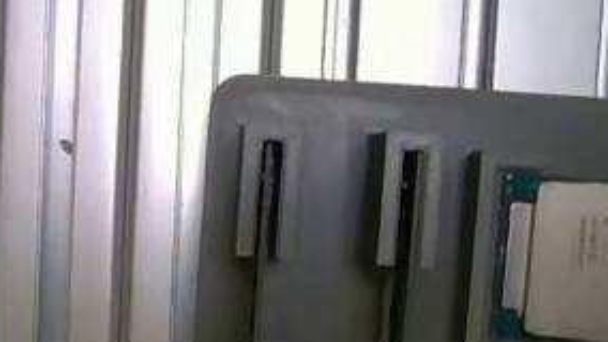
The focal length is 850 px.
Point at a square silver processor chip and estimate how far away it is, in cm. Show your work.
Location: (600, 257)
Endpoints: (593, 340), (606, 184)
Size in pixels = sqrt((606 - 593)^2 + (340 - 184)^2) = 157 px
Physical size ≈ 4.2 cm
Depth = focal length * physical size / size in pixels = 850 * 4.2 / 157 = 22.7 cm
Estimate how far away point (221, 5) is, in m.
0.246
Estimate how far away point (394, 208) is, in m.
0.217
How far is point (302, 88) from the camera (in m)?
0.237
